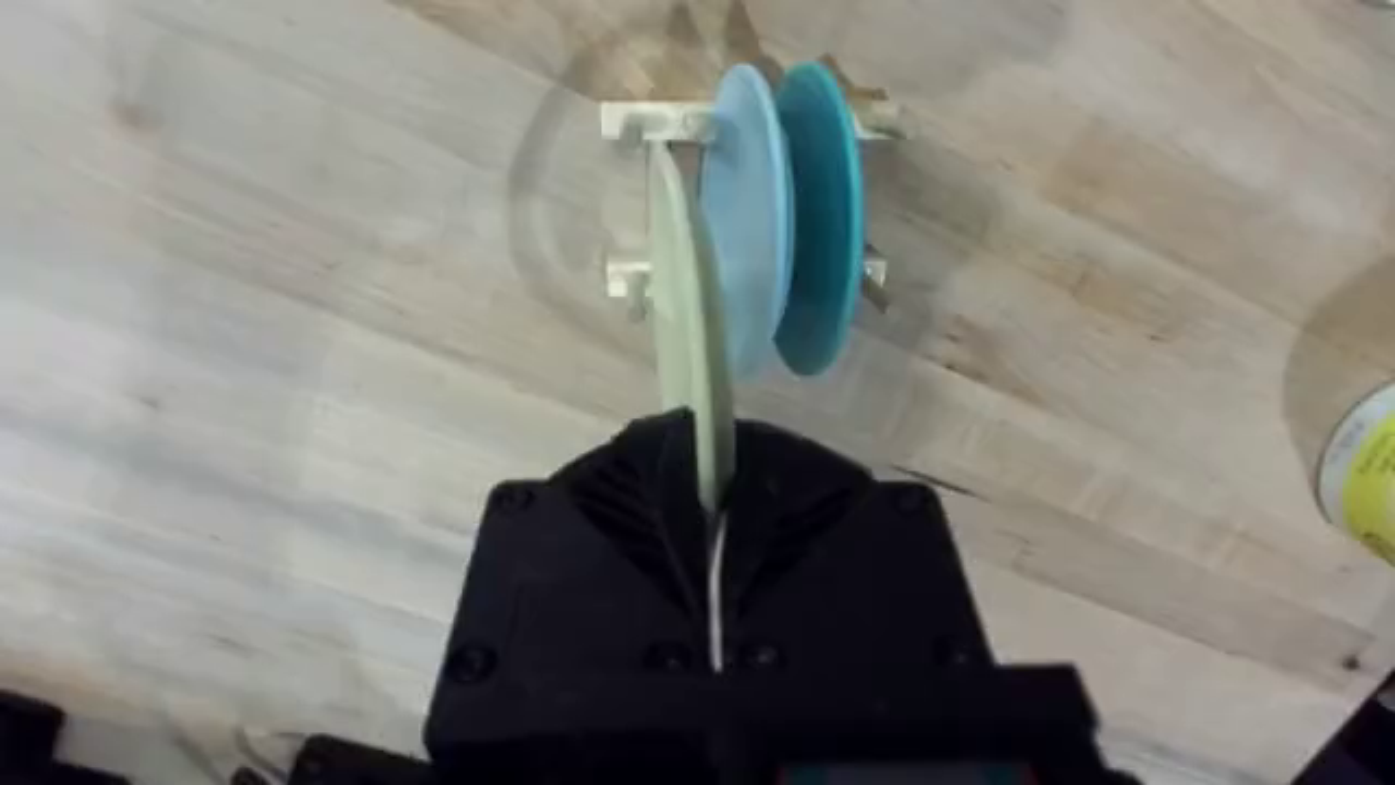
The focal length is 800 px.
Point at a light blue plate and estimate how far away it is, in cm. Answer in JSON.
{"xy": [748, 208], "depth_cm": 27.9}
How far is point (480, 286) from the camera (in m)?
0.366
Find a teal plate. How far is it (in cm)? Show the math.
Position in the image: (825, 219)
Opposite edges: (819, 64), (819, 371)
Size in the image = 371 − 64 = 307 px
Real size ≈ 10.3 cm
Depth = focal length × real size ÷ size in the image = 800 × 10.3 ÷ 307 = 26.8 cm
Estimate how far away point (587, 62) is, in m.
0.334
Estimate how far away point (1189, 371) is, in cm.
40.8
